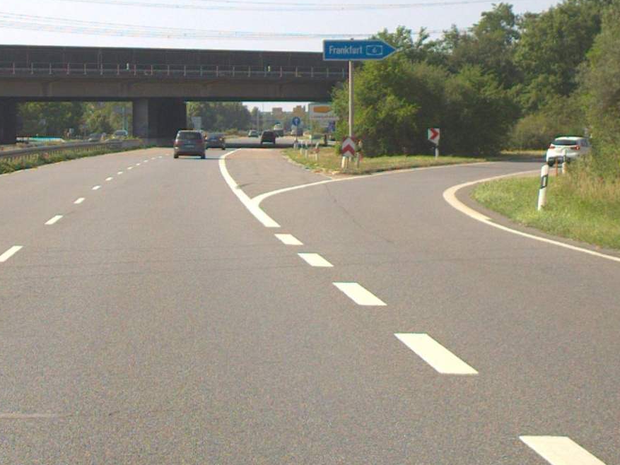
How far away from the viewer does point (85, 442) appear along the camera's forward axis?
38.8 feet

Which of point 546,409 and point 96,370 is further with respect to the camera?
point 96,370

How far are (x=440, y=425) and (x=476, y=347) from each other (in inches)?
198

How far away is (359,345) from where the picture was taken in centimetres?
1773

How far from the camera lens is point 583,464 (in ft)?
37.9

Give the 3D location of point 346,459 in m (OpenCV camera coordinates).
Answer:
(0.17, 1.08, 11.62)

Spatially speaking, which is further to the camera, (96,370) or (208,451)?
(96,370)

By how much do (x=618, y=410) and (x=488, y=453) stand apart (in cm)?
217

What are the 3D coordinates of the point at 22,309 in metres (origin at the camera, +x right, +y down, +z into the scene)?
(-2.39, 0.64, 20.16)

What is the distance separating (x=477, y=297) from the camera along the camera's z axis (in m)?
23.6

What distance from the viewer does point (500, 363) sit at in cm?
1663

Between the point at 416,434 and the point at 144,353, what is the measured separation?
4.44 m

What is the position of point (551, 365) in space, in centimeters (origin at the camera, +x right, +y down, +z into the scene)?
(164, 89, 1662)

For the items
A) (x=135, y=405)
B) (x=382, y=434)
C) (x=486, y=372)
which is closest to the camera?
(x=382, y=434)

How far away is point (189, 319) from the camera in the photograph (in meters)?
19.7

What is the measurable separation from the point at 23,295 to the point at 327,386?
299 inches

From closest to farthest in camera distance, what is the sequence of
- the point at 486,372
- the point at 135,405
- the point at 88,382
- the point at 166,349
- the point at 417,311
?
the point at 135,405, the point at 88,382, the point at 486,372, the point at 166,349, the point at 417,311

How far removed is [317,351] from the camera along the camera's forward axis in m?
17.2

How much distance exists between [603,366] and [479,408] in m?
2.94

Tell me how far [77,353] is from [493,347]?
324 centimetres

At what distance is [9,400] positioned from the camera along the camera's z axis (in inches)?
546

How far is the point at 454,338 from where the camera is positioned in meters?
18.7

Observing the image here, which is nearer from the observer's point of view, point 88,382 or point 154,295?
point 88,382
